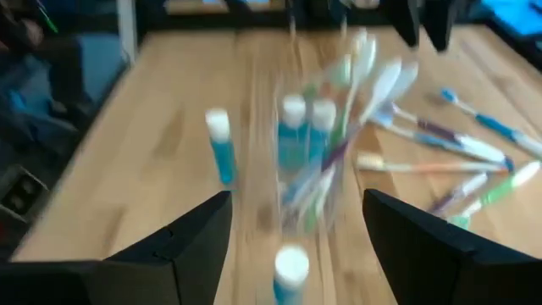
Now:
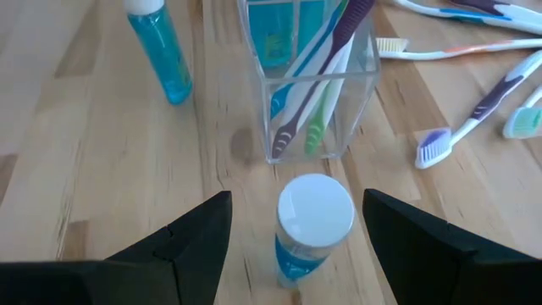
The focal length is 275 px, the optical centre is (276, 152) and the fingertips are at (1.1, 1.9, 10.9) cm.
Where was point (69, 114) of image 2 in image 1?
[158, 182]
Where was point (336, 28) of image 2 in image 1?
[324, 160]
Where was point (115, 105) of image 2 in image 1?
[187, 179]
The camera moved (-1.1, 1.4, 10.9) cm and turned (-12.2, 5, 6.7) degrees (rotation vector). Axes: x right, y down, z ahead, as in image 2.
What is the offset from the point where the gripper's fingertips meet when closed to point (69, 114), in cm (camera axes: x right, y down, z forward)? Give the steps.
Match in image 1: (158, 182)
Lens distortion: small
With the camera's turn undone = (158, 182) rotated by (12.2, -5, -6.7) degrees = (130, 139)
Shift in x = 130 - 69 = 61 px
Pixels from centre = 130 - 276 = -146 px
Depth = (focal length * move right - pixels from centre * move ahead) / shift = (275 * (-1.1) - (-146) * 10.9) / 61 = (-302.5 - (-1591.4)) / 61 = 1288.9 / 61 = 21.1 cm
Right of the camera ≈ -16.2 cm
Down from the camera ≈ -2.9 cm
Offset = (right, down, depth) - fingertips = (-16.2, -2.9, 21.1) - (1.1, 1.9, 10.9) = (-17.3, -4.8, 10.2) cm
Between the fingers? no
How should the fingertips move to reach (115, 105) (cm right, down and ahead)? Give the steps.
Match in image 1: (187, 179)
Lens distortion: small
With the camera's turn undone = (187, 179) rotated by (12.2, -5, -6.7) degrees = (160, 132)
Shift in x = 160 - 115 = 45 px
Pixels from centre = 160 - 276 = -116 px
Depth = (focal length * move right - pixels from centre * move ahead) / shift = (275 * (-1.1) - (-116) * 10.9) / 45 = (-302.5 - (-1264.4)) / 45 = 961.9 / 45 = 21.4 cm
Right of the camera = (x - centre x) * depth / focal length = (115 - 276) * 21.4 / 275 = -12.5 cm
Down from the camera = (y - centre y) * depth / focal length = (105 - 152) * 21.4 / 275 = -3.7 cm
Offset = (right, down, depth) - fingertips = (-12.5, -3.7, 21.4) - (1.1, 1.9, 10.9) = (-13.6, -5.6, 10.5) cm
Between the fingers? no
